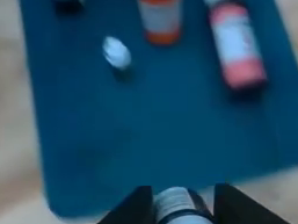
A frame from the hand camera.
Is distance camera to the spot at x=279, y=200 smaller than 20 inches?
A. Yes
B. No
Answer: A
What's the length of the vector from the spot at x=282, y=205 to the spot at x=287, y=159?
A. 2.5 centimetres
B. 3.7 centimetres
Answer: B
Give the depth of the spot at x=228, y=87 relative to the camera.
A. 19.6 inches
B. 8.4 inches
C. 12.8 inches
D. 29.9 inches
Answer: C
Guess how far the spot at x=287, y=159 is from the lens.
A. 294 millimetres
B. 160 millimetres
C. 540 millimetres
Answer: A
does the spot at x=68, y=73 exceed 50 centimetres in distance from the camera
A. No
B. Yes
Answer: A
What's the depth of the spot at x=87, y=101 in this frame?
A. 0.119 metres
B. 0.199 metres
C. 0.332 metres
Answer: C
